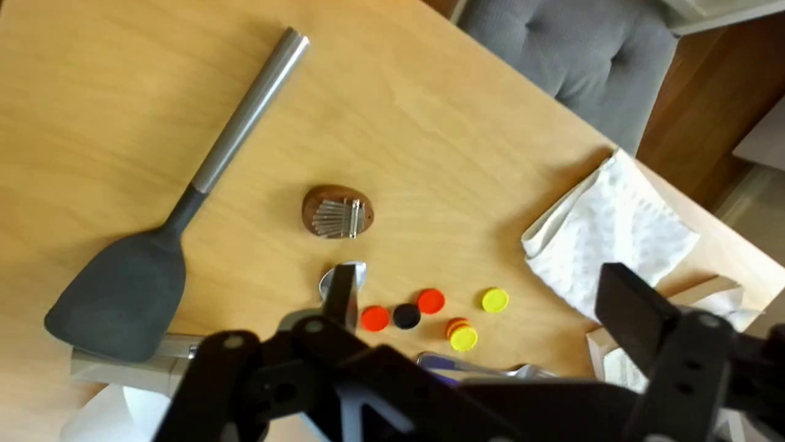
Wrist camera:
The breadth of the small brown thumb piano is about 6.9 cm.
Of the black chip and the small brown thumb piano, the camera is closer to the small brown thumb piano.
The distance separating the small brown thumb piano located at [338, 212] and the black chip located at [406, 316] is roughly 15.6 cm.
